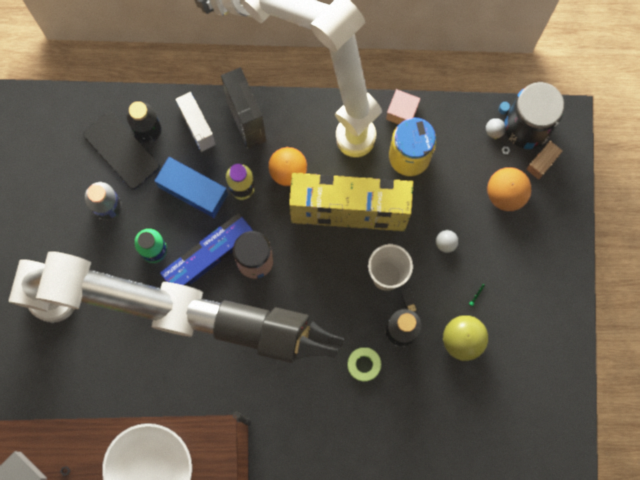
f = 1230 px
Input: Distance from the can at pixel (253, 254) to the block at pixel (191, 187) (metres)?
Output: It's about 0.19 meters.
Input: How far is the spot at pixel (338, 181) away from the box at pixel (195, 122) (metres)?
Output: About 0.30 meters.
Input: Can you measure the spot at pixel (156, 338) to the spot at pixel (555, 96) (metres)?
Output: Roughly 0.83 meters in a straight line.
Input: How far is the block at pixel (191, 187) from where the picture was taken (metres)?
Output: Close to 2.22 meters.
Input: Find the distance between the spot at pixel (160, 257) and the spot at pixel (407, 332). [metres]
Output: I'd say 0.47 meters.
